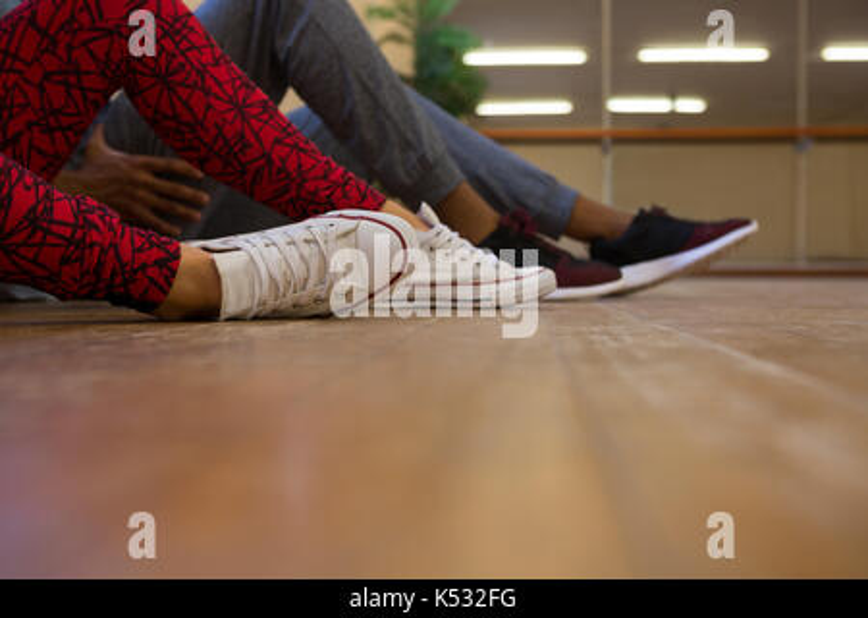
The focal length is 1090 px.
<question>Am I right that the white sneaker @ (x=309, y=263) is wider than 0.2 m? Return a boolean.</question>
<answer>false</answer>
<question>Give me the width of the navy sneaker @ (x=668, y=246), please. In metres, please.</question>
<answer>0.11</answer>
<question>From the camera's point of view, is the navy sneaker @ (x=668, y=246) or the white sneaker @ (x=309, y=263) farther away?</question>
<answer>navy sneaker</answer>
